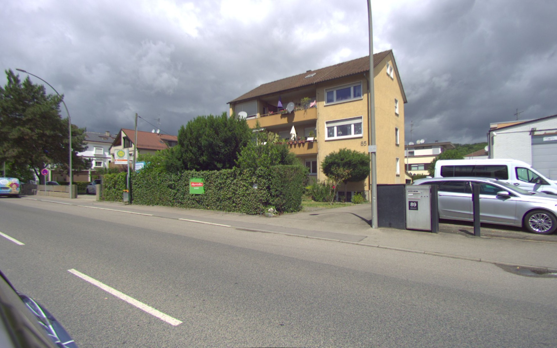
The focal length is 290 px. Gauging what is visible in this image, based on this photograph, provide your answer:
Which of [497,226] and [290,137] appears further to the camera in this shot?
[290,137]

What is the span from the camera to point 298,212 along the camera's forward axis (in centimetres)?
1287

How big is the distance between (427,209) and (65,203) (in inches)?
868

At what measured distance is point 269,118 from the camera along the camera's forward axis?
26.3 metres

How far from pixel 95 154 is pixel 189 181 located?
194 ft

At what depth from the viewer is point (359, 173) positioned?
62.6ft

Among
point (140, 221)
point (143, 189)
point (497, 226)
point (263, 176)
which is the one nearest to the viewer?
point (497, 226)

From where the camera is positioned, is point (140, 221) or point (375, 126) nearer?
point (140, 221)

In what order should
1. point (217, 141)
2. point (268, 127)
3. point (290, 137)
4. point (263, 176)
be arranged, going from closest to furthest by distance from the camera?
point (263, 176) < point (217, 141) < point (290, 137) < point (268, 127)

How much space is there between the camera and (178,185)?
15.4 m

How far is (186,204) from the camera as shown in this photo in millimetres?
14966

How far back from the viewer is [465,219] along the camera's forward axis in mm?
9170

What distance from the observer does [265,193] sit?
11.8m

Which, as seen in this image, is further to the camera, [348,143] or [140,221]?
[348,143]

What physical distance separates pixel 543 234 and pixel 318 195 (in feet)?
46.4

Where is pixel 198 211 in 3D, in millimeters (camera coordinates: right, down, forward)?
(-3547, 1760, 13601)

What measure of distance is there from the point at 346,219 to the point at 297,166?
12.0ft

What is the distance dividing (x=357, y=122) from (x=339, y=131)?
1588 mm

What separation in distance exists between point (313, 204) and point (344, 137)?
7425 millimetres

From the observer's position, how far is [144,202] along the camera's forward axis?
17.3 m

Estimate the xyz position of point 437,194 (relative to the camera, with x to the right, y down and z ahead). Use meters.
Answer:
(4.47, 0.57, 7.94)

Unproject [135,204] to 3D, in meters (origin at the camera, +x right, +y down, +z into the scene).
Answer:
(-8.51, 1.90, 17.77)

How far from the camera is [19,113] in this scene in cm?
3077
